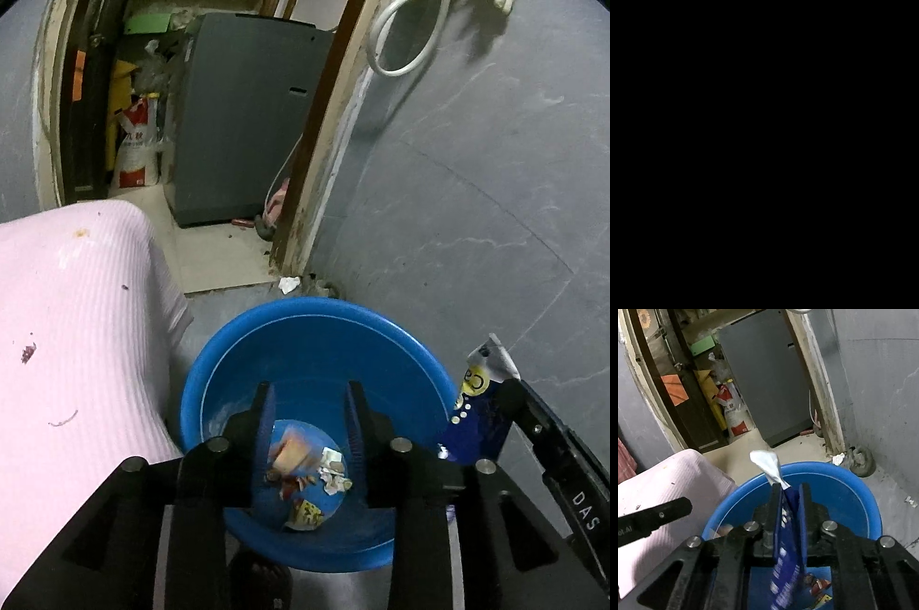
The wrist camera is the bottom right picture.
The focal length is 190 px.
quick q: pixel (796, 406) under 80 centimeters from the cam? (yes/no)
No.
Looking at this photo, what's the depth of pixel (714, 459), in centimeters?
It's 154.4 centimeters away.
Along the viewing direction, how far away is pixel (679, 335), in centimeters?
It's roughly 121.7 centimeters from the lens.
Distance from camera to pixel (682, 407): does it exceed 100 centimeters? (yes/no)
Yes.
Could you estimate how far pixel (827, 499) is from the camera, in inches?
Somewhere near 12.3 inches.
